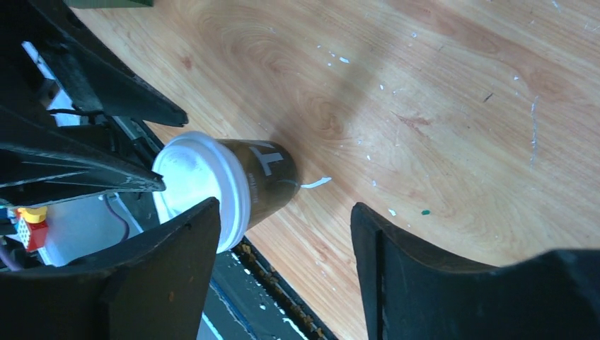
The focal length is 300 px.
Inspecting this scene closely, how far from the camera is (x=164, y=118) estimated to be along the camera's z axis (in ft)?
0.677

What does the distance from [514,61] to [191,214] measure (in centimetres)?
19.9

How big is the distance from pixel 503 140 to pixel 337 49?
5.31 inches

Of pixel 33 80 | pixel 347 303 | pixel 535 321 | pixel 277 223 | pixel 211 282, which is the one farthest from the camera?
pixel 211 282

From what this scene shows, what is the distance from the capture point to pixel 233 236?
0.206 meters

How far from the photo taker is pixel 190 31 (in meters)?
0.336

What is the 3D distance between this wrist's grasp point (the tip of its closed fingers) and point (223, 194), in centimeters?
6.2

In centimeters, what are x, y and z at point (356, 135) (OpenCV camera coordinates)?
(4.8, -2.6, 24.5)

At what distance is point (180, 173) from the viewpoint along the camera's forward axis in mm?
208

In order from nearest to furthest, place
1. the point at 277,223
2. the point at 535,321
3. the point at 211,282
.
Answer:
1. the point at 535,321
2. the point at 277,223
3. the point at 211,282

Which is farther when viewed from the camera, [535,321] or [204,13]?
[204,13]

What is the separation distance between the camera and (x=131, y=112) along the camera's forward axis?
0.205 meters

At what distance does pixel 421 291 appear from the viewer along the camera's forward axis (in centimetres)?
6.2

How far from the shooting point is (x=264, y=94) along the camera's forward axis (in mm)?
291

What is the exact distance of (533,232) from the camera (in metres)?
0.188

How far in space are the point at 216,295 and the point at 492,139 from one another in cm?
34.6

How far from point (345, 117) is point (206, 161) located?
0.116m

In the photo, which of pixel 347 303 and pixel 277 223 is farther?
pixel 277 223

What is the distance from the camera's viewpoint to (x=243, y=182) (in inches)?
7.93

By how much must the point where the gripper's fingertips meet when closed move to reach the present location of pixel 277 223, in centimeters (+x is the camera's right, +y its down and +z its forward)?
(-1.4, 3.8, 15.9)

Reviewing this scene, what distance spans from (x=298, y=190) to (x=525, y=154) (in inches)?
6.85

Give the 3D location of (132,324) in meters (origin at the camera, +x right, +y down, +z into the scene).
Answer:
(-0.039, 0.037, 0.072)

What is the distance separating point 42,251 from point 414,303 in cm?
102.5

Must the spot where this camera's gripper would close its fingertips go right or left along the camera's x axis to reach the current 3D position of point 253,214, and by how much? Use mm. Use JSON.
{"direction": "left", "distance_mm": 25}

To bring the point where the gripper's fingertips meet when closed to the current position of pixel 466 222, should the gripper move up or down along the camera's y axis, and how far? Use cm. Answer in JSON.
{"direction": "down", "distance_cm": 2.0}

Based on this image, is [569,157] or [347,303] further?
[347,303]

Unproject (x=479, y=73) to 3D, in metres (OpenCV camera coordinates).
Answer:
(0.116, -0.060, 0.191)
